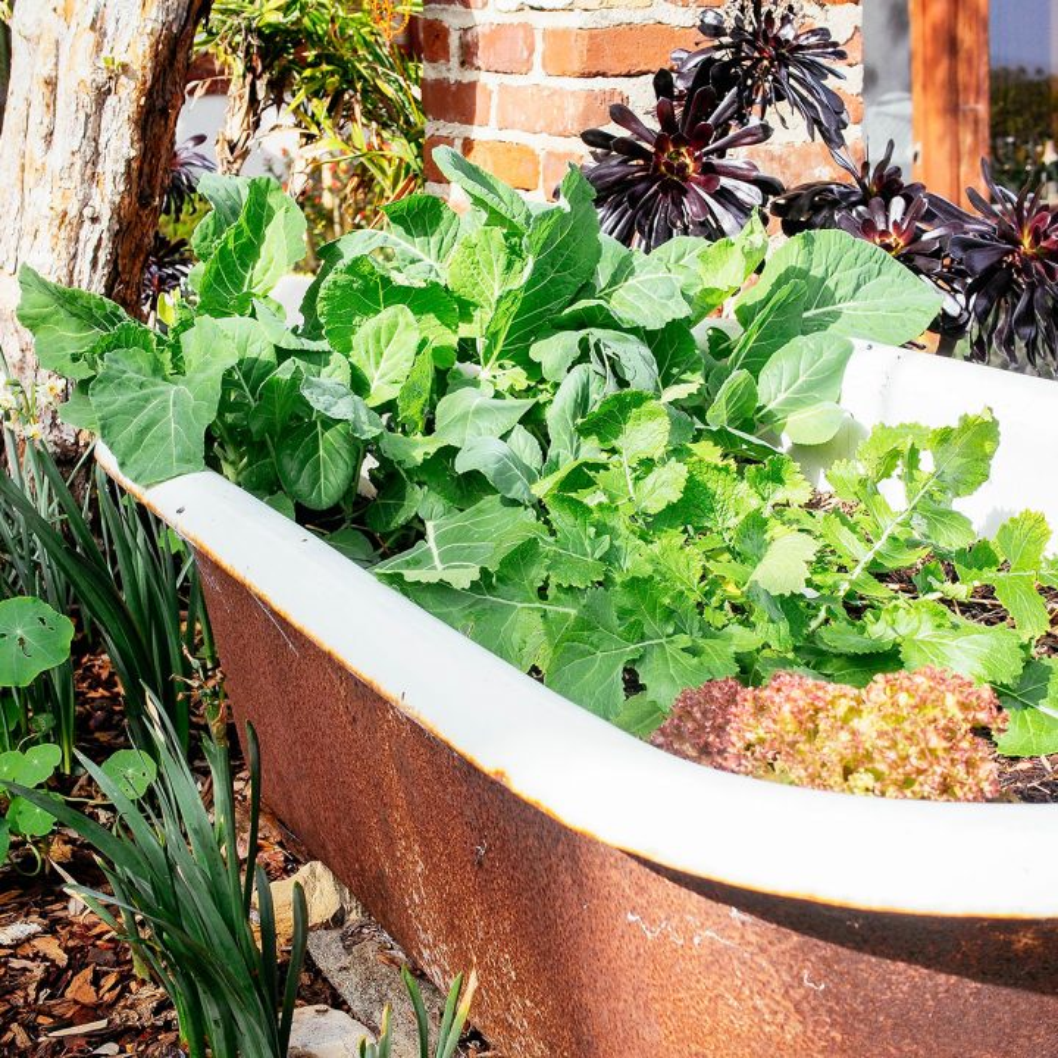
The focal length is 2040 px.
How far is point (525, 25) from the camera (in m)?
2.42
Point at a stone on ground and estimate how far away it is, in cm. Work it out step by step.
Location: (325, 1033)
Edge pixels: (291, 1032), (373, 1036)
Size in the image = √((373 - 291)² + (1036 - 1032)²) = 82 px
Real size ≈ 6.7 cm
Depth = focal length · real size / size in the image = 2040 · 6.7 / 82 = 166.7 cm
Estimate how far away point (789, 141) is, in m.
2.52
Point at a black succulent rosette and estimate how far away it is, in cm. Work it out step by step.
Location: (678, 168)
Edge pixels: (595, 194), (770, 134)
Size in the image = √((770 - 595)² + (194 - 134)²) = 185 px
Real size ≈ 18.9 cm
Depth = focal length · real size / size in the image = 2040 · 18.9 / 185 = 208.4 cm
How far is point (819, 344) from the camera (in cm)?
186.4
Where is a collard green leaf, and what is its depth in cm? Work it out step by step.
Location: (842, 291)
Edge pixels: (761, 279), (939, 304)
Size in the image = √((939 - 761)² + (304 - 279)²) = 180 px
Real size ≈ 17.0 cm
Depth = focal length · real size / size in the image = 2040 · 17.0 / 180 = 192.7 cm
